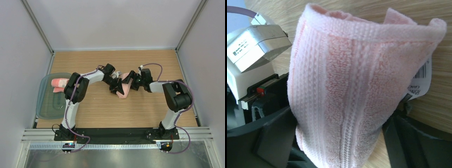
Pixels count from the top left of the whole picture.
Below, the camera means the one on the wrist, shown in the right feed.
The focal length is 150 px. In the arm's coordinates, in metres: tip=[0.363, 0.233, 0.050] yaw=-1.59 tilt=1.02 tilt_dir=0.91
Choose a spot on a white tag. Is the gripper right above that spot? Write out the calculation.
White tag: pixel (420, 77)
Going straight down, the gripper lands at: (363, 99)
Error right in the image ≈ 0.060 m
Error up in the image ≈ 0.040 m
Image right, in the arm's axes = (cos(yaw), sin(yaw)) = (cos(-1.59), sin(-1.59)) = (-0.019, -1.000)
Image up, in the arm's axes = (-sin(yaw), cos(yaw)) = (1.000, -0.019)
Move = error right * image right + error up * image up = 0.060 * (-0.019, -1.000) + 0.040 * (1.000, -0.019) = (0.039, -0.061) m
New position = tip + move = (0.363, 0.233) + (0.039, -0.061) = (0.402, 0.172) m
Distance to move = sqrt(0.039^2 + (-0.061)^2) = 0.072 m
Lined up (within 0.02 m)? 0.072 >= 0.02, so no
